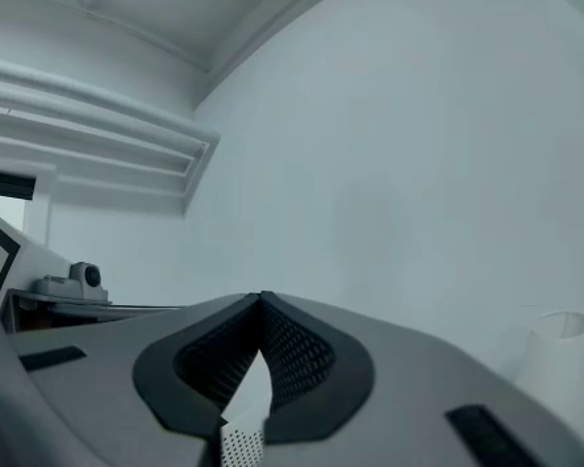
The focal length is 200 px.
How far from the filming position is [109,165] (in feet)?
3.11

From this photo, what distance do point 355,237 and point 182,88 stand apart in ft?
6.09

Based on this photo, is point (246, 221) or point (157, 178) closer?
point (246, 221)

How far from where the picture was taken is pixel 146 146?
3.389 ft

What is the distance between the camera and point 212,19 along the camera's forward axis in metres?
1.07

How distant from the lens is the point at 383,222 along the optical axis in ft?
2.02

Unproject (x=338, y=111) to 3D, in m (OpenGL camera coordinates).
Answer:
(0.192, 0.462, -0.672)

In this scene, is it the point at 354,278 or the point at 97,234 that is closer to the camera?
the point at 354,278

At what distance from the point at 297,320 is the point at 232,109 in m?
1.31

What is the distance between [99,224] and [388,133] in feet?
5.07

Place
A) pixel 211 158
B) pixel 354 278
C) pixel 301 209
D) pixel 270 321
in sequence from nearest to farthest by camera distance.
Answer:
pixel 270 321 → pixel 354 278 → pixel 301 209 → pixel 211 158

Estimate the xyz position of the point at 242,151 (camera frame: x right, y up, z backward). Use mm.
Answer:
(-264, 441, -993)

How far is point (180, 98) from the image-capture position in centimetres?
129.5

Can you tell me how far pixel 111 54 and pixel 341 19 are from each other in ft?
5.68

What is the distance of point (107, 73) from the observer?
0.79m

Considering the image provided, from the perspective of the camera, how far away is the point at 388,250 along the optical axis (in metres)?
0.61

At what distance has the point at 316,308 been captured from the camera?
96 millimetres

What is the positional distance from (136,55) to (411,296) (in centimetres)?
237.4

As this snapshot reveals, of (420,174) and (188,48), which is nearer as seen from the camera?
(420,174)

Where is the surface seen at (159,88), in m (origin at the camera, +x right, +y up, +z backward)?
(-1.078, 1.169, -1.143)

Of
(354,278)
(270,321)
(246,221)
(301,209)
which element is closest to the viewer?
(270,321)

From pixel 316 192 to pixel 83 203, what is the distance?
1338 millimetres

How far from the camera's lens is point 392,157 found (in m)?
0.58
